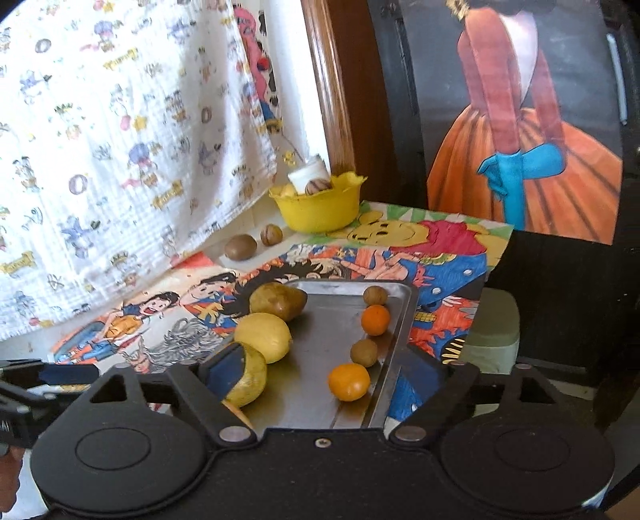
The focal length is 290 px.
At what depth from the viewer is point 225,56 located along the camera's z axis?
1.606ft

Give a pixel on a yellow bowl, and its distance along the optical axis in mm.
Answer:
[316,208], 572 mm

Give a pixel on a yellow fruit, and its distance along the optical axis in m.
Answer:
(252,384), 0.242 m

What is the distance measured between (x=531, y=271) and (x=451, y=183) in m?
0.356

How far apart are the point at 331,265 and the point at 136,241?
343mm

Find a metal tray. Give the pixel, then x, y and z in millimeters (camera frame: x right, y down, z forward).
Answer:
(402, 316), at (90, 45, 330)

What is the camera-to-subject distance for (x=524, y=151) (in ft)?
1.959

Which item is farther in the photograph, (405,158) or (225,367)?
(405,158)

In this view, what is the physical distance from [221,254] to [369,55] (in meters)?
0.669

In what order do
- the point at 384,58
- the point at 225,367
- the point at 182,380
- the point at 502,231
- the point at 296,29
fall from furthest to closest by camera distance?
the point at 384,58, the point at 296,29, the point at 502,231, the point at 225,367, the point at 182,380

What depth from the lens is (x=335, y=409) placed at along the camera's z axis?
0.784ft

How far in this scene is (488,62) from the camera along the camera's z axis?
532mm

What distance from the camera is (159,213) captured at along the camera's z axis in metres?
0.468

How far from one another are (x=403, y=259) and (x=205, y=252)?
0.399 meters

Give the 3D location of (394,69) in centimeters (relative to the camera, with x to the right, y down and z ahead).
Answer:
(20.4, -59.2, 69.3)

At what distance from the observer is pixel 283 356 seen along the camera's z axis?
1.031 feet

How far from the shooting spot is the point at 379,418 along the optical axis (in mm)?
208

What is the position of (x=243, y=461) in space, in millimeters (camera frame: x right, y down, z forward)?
(-15, 35, 48)

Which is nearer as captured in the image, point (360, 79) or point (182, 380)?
point (182, 380)

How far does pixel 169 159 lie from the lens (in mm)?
456
